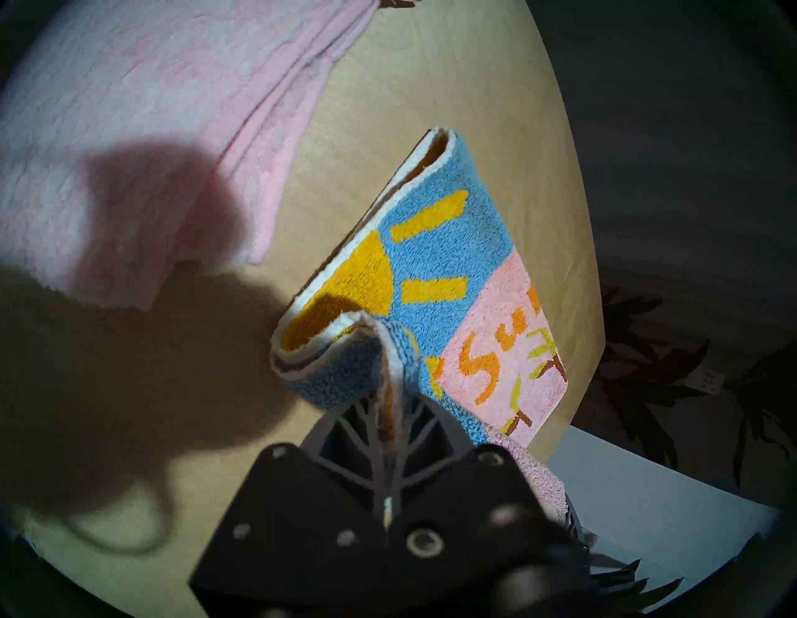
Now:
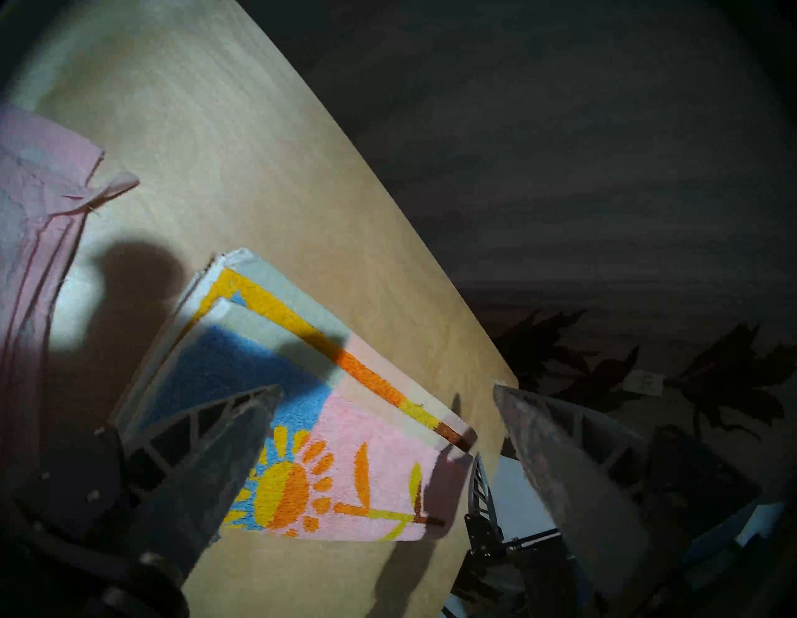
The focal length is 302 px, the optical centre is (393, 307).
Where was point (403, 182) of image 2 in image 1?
hidden
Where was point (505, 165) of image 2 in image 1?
[616, 132]
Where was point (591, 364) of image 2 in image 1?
[659, 353]
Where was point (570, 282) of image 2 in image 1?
[654, 267]
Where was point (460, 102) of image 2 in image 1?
[581, 62]
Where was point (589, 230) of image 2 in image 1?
[685, 214]
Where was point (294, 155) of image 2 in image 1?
[512, 39]
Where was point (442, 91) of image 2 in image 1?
[565, 49]
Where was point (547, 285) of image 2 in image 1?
[630, 266]
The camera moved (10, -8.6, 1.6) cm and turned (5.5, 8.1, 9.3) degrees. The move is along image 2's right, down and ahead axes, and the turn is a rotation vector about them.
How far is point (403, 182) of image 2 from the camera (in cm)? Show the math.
Same point in image 1: hidden, so can't triangulate
Estimated depth ~ 98.0 cm
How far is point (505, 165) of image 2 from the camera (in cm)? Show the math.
Same point in image 1: (616, 132)
Lens distortion: too large to triangulate
Estimated depth ~ 76.5 cm
